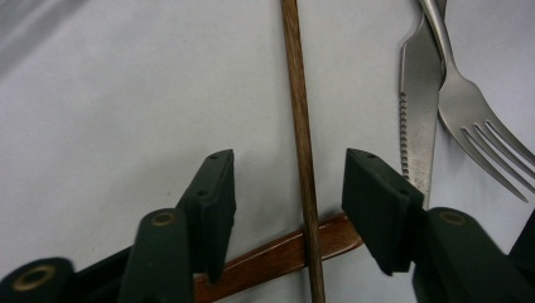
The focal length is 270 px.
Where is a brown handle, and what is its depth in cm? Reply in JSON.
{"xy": [275, 259], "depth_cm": 11.2}
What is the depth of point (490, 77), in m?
0.14
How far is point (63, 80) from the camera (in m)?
0.11
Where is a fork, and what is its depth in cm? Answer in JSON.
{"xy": [472, 123], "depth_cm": 13.2}
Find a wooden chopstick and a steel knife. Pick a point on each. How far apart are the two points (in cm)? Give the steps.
Wooden chopstick: pixel (290, 17), depth ≈ 12.8 cm
Steel knife: pixel (422, 75), depth ≈ 13.4 cm
Difference in the image plane ≈ 7.0 cm
Depth difference = 13.4 − 12.8 = 0.6 cm
Straight-line distance = √(difference in the image plane² + depth difference²) = √(7.0² + 0.6²) = 7.0 cm
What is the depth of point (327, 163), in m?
0.13
